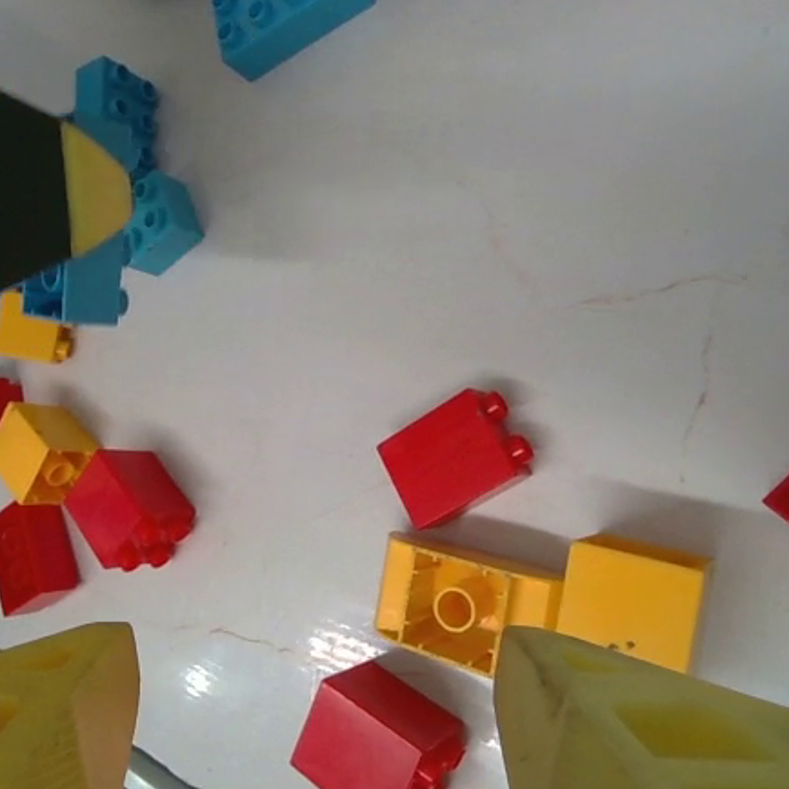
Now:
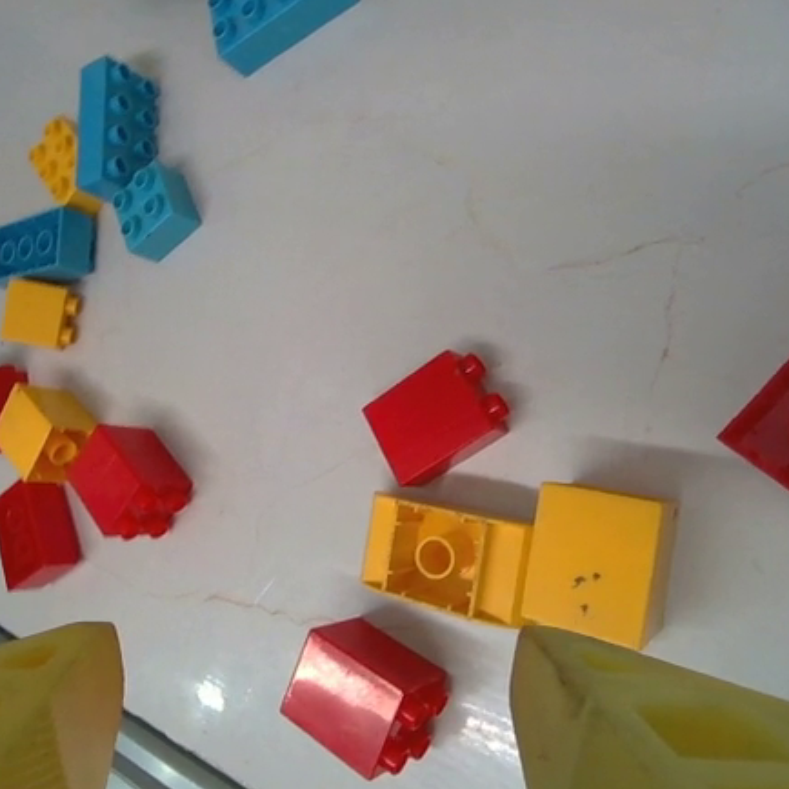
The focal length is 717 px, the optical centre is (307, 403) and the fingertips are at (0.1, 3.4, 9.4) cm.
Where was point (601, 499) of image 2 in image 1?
[636, 561]
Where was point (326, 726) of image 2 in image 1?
[339, 781]
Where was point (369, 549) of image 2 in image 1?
[384, 596]
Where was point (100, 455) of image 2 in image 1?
[100, 480]
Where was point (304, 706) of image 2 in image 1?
[316, 757]
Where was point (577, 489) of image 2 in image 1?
[610, 550]
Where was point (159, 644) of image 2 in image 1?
[161, 674]
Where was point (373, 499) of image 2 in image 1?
[388, 542]
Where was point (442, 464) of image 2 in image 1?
[462, 508]
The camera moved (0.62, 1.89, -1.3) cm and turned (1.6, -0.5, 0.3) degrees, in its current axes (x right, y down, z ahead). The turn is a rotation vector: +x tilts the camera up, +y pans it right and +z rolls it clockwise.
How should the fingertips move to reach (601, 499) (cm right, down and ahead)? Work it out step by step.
Match in image 1: (636, 561)
Lens distortion: small
Corrected for the turn = (636, 561) rotated by (-1.6, 0.5, -0.3) degrees = (647, 581)
Disparity in y = 581 - 499 = 82 px
Pixels from centre = 581 - 403 = 178 px
Depth = (focal length * move down - pixels from centre * move ahead) / disparity = (717 * 1.89 - 178 * (-1.3)) / 82 = (1355.13 - (-231.4)) / 82 = 1586.53 / 82 = 19.3 cm
Right of the camera = (x - centre x) * depth / focal length = (601 - 307) * 19.3 / 717 = 7.9 cm
Down from the camera = (y - centre y) * depth / focal length = (499 - 403) * 19.3 / 717 = 2.6 cm
Offset = (right, down, depth) - fingertips = (7.9, 2.6, 19.3) - (0.1, 3.4, 9.4) = (7.8, -0.8, 9.9) cm
Would closing now pinch that exact spot? no
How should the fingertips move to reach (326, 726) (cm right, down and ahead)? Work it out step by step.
Match in image 1: (339, 781)
Lens distortion: small
Corrected for the turn = (339, 781) rotated by (-1.6, 0.5, -0.3) degrees = (348, 807)
Disparity in y = 807 - 726 = 81 px
Pixels from centre = 807 - 403 = 404 px
Depth = (focal length * move down - pixels from centre * move ahead) / disparity = (717 * 1.89 - 404 * (-1.3)) / 81 = (1355.13 - (-525.2)) / 81 = 1880.33 / 81 = 23.2 cm
Right of the camera = (x - centre x) * depth / focal length = (326 - 307) * 23.2 / 717 = 0.6 cm
Down from the camera = (y - centre y) * depth / focal length = (726 - 403) * 23.2 / 717 = 10.5 cm
Offset = (right, down, depth) - fingertips = (0.6, 10.5, 23.2) - (0.1, 3.4, 9.4) = (0.5, 7.1, 13.8) cm
Would closing now pinch that exact spot? no
